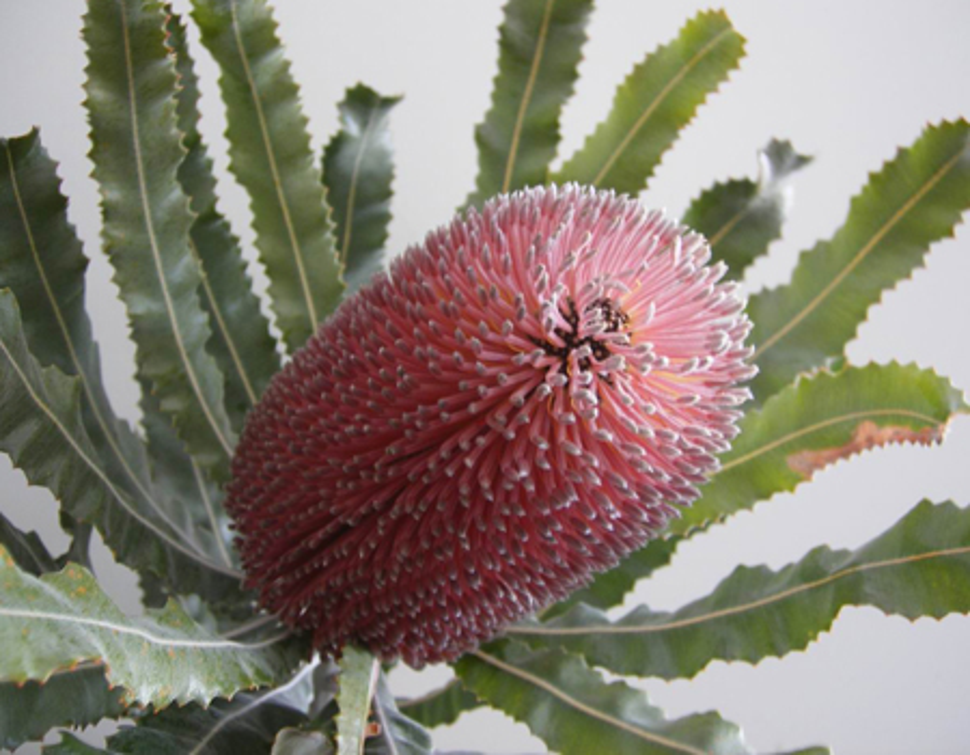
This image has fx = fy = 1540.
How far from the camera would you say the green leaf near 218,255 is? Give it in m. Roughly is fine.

approx. 0.35 metres

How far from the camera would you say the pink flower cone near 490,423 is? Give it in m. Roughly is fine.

approx. 0.27 metres

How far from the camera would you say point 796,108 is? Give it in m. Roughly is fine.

approx. 0.47 metres

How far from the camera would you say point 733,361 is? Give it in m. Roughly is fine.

approx. 0.28 metres

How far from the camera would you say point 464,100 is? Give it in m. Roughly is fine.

approx. 0.44 metres

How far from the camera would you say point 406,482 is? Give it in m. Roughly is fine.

approx. 0.28 metres

